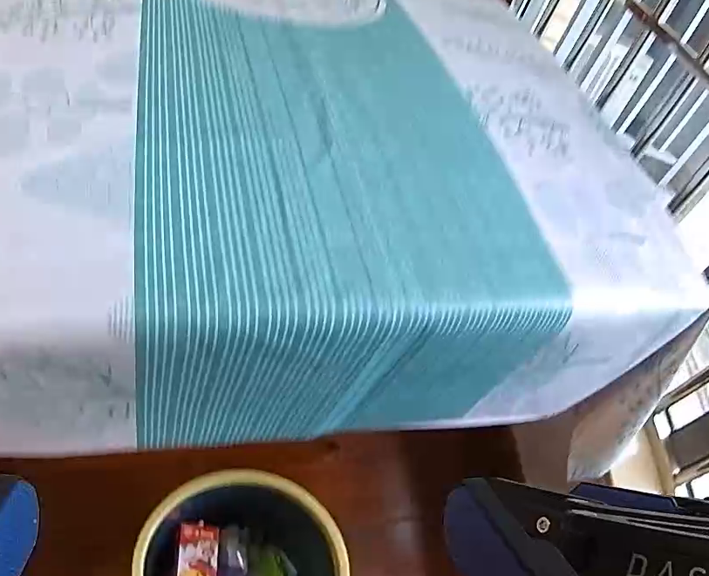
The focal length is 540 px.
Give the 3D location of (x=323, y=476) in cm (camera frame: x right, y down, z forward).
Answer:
(-4.4, 31.2, 85.6)

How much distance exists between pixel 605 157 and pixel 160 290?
0.366m

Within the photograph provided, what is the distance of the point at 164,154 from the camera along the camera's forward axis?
240mm

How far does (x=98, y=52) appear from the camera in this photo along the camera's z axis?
0.278 m

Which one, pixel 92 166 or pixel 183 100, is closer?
pixel 92 166

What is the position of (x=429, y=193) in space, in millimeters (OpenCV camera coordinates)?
(41, -51, 285)

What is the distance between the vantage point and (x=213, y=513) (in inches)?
25.55

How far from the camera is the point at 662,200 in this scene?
40.2 cm

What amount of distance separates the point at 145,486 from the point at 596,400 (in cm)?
64.1

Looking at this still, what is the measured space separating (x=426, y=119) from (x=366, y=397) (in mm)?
176

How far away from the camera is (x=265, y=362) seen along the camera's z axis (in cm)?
24.1

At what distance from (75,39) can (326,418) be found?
0.949 ft

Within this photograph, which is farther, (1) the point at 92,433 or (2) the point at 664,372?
(2) the point at 664,372

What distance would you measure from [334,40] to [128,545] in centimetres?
71.7

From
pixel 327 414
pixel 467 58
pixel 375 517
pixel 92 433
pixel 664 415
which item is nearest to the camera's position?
pixel 92 433

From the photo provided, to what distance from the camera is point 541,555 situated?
8.3 cm

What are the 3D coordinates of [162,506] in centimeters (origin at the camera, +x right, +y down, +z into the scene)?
(-20.7, 24.3, 53.2)

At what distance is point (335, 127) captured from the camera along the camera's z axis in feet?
0.959

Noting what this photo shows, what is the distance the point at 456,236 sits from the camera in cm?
27.1

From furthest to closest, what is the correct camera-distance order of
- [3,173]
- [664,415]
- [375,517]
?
[375,517] > [664,415] > [3,173]

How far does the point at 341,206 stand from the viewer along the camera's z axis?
25.6cm

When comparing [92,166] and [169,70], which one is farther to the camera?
[169,70]

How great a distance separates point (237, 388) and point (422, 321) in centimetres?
9.6
